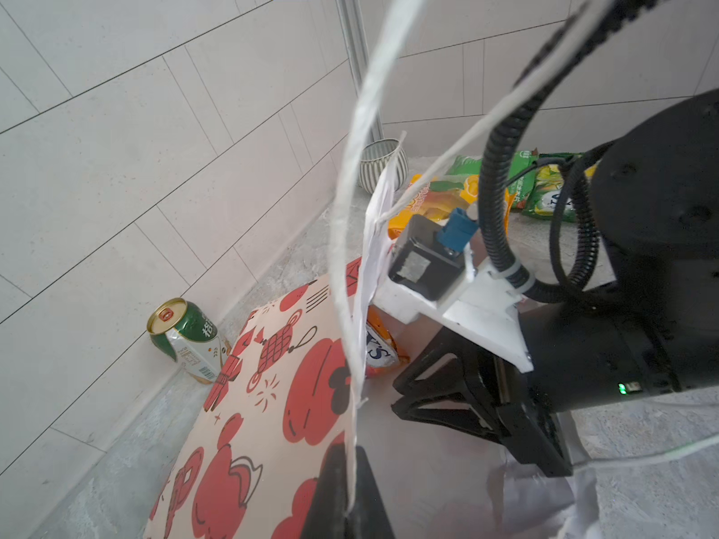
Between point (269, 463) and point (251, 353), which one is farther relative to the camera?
point (251, 353)

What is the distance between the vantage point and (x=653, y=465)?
24.8cm

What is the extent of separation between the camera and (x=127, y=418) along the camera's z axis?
16.56 inches

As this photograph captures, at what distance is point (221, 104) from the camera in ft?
1.570

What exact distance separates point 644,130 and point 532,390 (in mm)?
116

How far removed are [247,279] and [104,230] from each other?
236mm

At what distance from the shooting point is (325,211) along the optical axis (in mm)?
676

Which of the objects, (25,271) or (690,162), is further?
(25,271)

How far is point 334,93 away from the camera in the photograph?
0.685 meters

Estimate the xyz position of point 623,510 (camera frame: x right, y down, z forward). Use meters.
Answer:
(0.201, 0.172, 0.233)

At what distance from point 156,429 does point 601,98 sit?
873mm

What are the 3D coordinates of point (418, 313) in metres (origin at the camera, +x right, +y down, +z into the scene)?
(0.029, 0.021, 0.154)

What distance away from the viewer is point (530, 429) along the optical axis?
15.3cm

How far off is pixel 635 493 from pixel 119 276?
0.589 meters

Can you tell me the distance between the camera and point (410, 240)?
139mm

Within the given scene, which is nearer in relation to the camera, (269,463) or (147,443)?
(269,463)

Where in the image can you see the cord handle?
[344,234]

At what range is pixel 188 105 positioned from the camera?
439 millimetres
